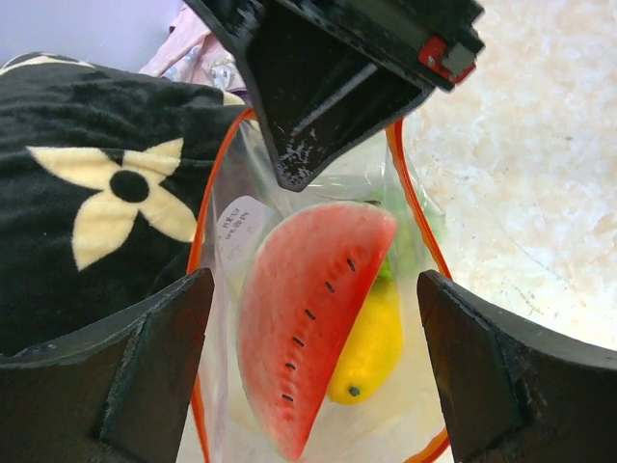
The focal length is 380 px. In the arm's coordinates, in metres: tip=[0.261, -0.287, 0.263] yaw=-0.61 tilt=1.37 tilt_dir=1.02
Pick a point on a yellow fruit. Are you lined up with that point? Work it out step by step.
Yellow fruit: at (369, 357)
Spot straight below the gripper: (348, 316)
Error right in the image ≈ -0.007 m (measured parallel to the ground, though from here the point appears right of the landing spot)
Error up in the image ≈ -0.005 m
Image right, in the arm's axes = (cos(yaw), sin(yaw)) = (cos(-0.61), sin(-0.61)) = (0.820, -0.573)
Image up, in the arm's axes = (-sin(yaw), cos(yaw)) = (0.573, 0.820)
Move = error right × image right + error up × image up = -0.007 × (0.820, -0.573) + (-0.005) × (0.573, 0.820) = (-0.009, 0.000) m
New position = tip + move = (0.261, -0.287) + (-0.009, 0.000) = (0.252, -0.287) m
Distance to move = √((-0.009)² + 0.000²) = 0.009 m
Lined up (within 0.02 m)? 0.009 < 0.02, so yes
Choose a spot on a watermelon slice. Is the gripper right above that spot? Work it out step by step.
Watermelon slice: at (311, 275)
Spot straight below the gripper: (348, 316)
Error right in the image ≈ -0.016 m
Error up in the image ≈ 0.021 m
Image right, in the arm's axes = (cos(yaw), sin(yaw)) = (cos(-0.61), sin(-0.61)) = (0.820, -0.573)
Image up, in the arm's axes = (-sin(yaw), cos(yaw)) = (0.573, 0.820)
Move = error right × image right + error up × image up = -0.016 × (0.820, -0.573) + 0.021 × (0.573, 0.820) = (-0.001, 0.026) m
New position = tip + move = (0.261, -0.287) + (-0.001, 0.026) = (0.260, -0.261) m
Distance to move = √((-0.001)² + 0.026²) = 0.026 m
Lined up (within 0.02 m)? 0.026 ≥ 0.02, so no
